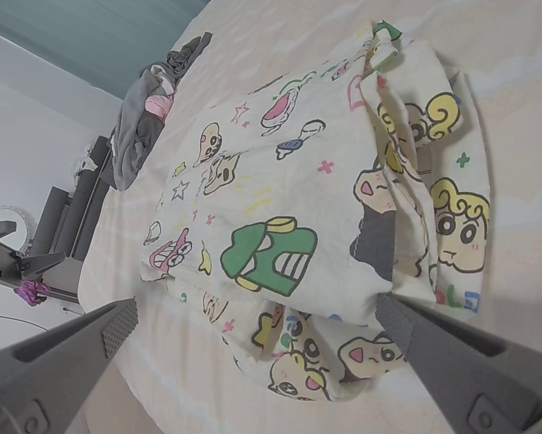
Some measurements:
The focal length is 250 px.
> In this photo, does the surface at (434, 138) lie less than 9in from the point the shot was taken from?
yes
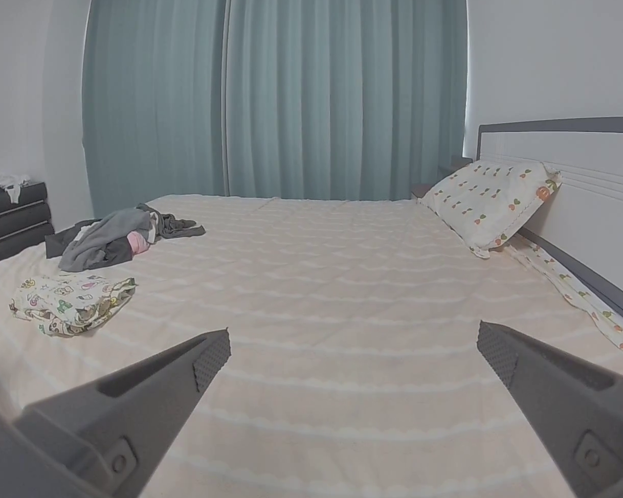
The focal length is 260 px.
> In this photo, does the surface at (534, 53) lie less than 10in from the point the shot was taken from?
no
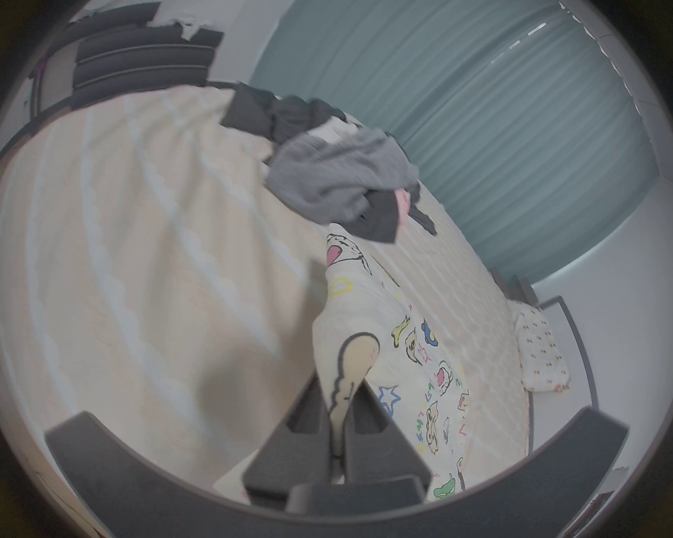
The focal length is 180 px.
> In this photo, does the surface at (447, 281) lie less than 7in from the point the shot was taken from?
no
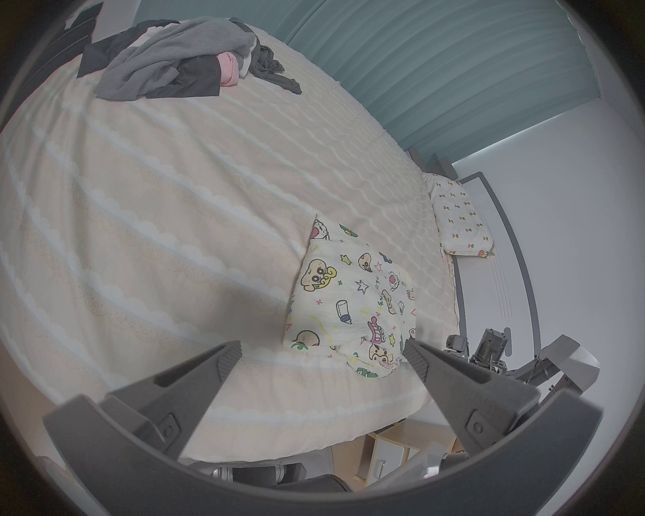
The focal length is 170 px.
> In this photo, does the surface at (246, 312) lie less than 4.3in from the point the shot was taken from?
no
